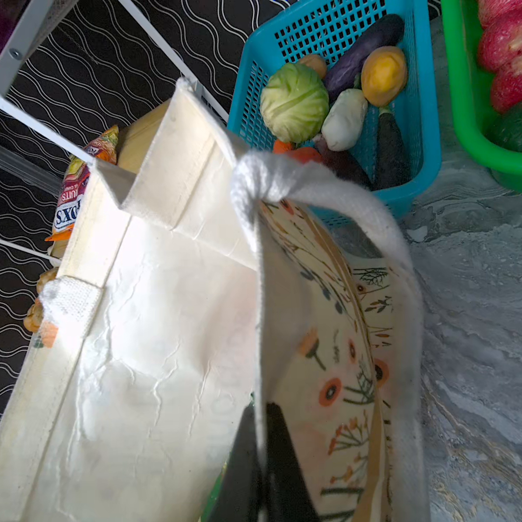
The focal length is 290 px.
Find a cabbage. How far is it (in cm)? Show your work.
Pixel: (295, 95)
Opposite edges: (268, 127), (321, 81)
Size in pixels = √((321 - 268)² + (127 - 81)²) = 70 px
Physical size ≈ 9.2 cm
Depth = focal length × physical size / size in pixels = 290 × 9.2 / 70 = 38.1 cm
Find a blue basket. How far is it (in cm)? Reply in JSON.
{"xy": [318, 26], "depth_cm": 45.6}
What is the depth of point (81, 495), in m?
0.23
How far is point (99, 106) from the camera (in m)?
0.63
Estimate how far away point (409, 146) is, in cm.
35.1
